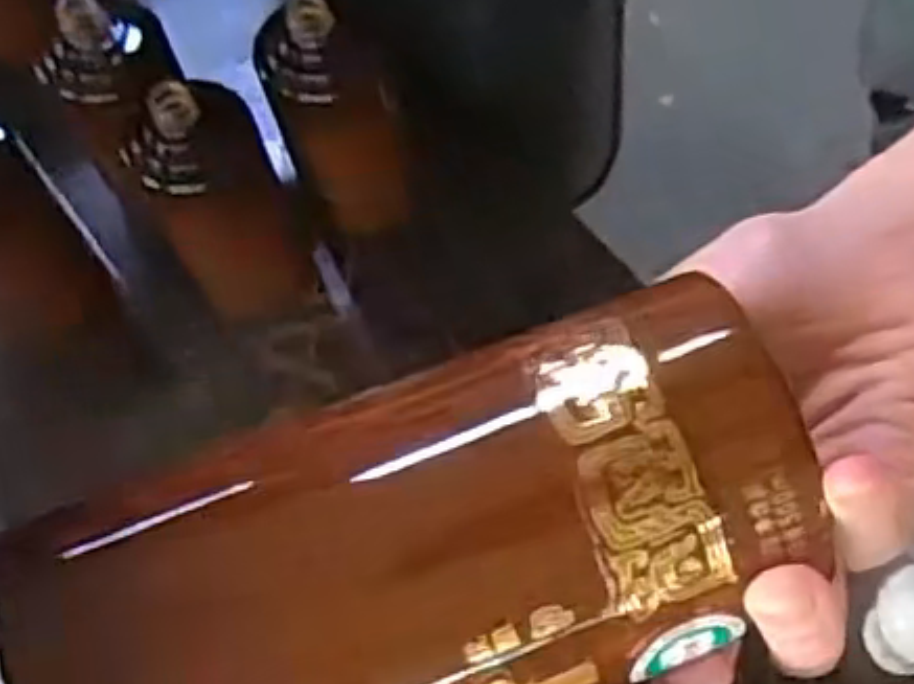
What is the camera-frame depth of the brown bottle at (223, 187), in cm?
78.9
